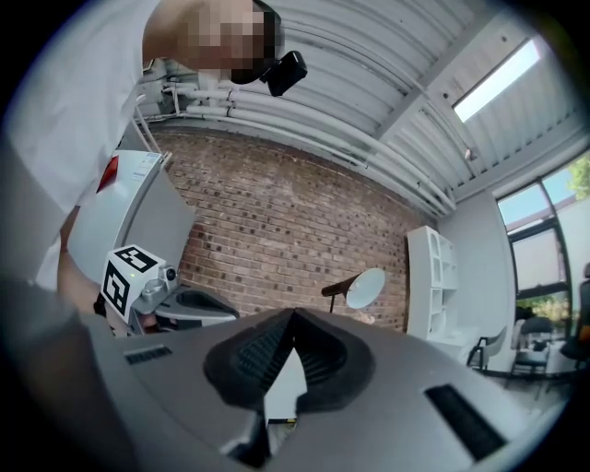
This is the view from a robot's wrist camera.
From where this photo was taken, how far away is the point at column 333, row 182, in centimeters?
137.3 centimeters
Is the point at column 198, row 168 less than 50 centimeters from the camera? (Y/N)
N
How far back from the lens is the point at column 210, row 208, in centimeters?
98.5 centimeters
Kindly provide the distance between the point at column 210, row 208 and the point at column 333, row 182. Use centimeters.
118.7 centimeters
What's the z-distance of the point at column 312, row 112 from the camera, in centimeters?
104.5 centimeters
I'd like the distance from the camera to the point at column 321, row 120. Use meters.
1.100 meters
